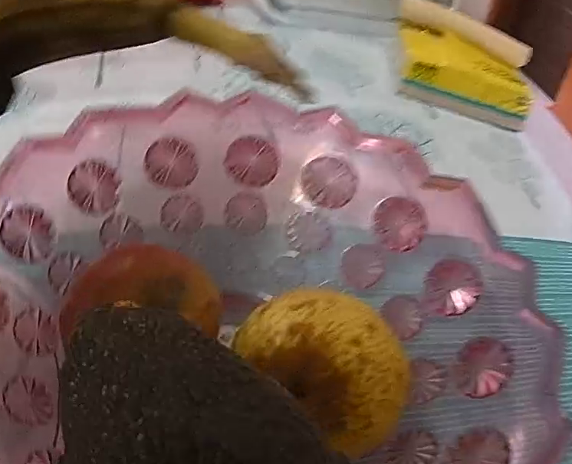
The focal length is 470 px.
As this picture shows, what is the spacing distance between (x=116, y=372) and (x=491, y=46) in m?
0.460

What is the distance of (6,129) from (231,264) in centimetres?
23.0

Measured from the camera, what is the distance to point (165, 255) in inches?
6.95

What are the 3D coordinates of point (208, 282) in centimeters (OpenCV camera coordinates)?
(-3.0, 2.0, 18.1)

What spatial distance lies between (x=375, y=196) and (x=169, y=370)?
7.14 inches

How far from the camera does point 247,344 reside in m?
0.168

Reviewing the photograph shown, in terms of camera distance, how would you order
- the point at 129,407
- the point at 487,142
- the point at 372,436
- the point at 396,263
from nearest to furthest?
the point at 129,407, the point at 372,436, the point at 396,263, the point at 487,142

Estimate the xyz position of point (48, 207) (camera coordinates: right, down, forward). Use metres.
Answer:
(-0.113, -0.016, 0.207)

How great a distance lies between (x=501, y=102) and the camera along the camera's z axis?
414mm

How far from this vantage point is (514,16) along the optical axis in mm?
2736

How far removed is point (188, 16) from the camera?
4.89 inches

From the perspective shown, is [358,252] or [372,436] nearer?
[372,436]

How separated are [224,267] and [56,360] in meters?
0.098

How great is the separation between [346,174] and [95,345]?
18.4 cm

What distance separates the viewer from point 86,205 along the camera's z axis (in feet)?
0.725

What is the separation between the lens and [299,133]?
0.828 feet

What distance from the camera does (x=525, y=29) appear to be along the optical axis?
8.724ft

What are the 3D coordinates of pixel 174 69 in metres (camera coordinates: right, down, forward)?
(-0.095, -0.153, 0.406)

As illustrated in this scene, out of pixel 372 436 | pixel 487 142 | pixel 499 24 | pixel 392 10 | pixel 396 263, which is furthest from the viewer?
pixel 499 24

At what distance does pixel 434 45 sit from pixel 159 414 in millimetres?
432

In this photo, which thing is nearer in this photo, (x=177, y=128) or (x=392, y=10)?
(x=177, y=128)

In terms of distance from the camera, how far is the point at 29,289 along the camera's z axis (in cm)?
18.9
